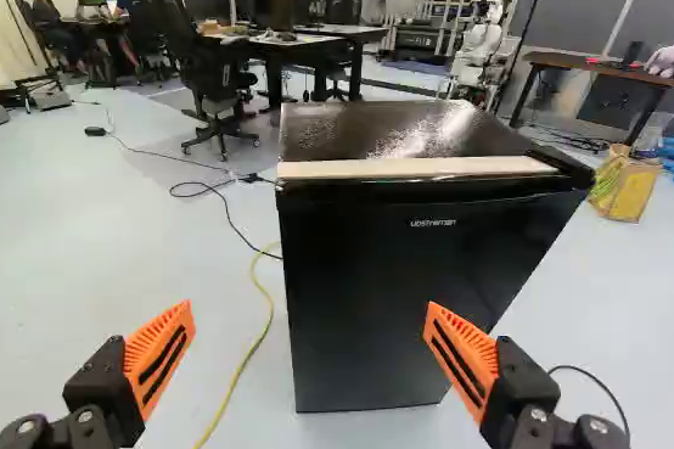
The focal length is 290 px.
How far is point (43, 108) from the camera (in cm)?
348.7
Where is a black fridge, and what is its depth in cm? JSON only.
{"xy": [413, 205], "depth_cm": 41.2}
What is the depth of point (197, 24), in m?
1.816
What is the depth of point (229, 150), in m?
2.416
